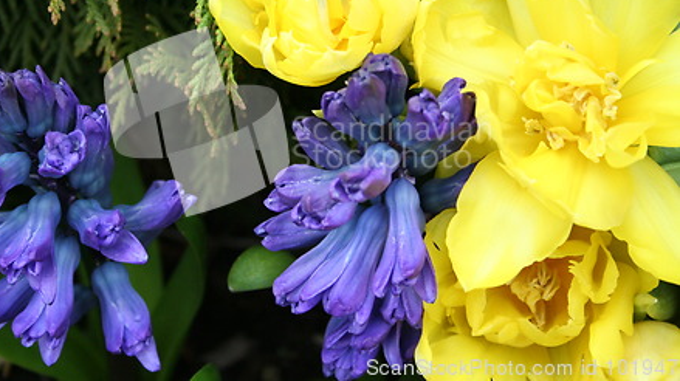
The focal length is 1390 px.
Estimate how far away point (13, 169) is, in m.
0.524
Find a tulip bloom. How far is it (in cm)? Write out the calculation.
Position in the image: (544, 315)
Opposite edges: (423, 321), (674, 327)
Size in the image = √((674 - 423)² + (327 - 321)²) = 251 px
True size ≈ 9.7 cm
Distance from the camera = focal length × true size / size in the image = 1390 × 9.7 / 251 = 53.7 cm
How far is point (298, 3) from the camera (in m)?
0.520
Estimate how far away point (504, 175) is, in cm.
51.3
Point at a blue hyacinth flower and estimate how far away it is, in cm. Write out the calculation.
Position in the image: (367, 212)
Opposite edges: (336, 377), (395, 61)
Size in the image = √((395 - 336)² + (377 - 61)²) = 321 px
True size ≈ 12.0 cm
Distance from the camera = focal length × true size / size in the image = 1390 × 12.0 / 321 = 52.0 cm
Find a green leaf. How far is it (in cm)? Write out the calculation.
Position in the image: (257, 268)
Opposite edges: (228, 281), (291, 254)
Size in the image = √((291 - 228)² + (281 - 254)²) = 69 px
True size ≈ 2.9 cm
Distance from the camera = focal length × true size / size in the image = 1390 × 2.9 / 69 = 58.4 cm
